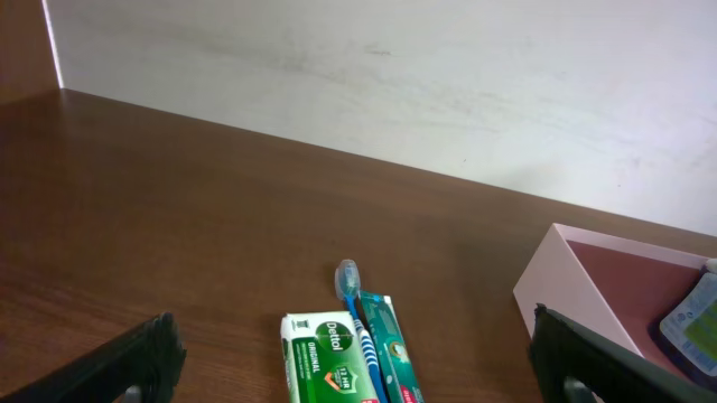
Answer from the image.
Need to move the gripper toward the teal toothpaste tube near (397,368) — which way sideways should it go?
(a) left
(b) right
(b) right

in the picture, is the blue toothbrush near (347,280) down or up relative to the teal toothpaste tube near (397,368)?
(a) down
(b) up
(b) up

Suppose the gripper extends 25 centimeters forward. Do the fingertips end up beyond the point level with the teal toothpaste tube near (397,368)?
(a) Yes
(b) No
(a) Yes

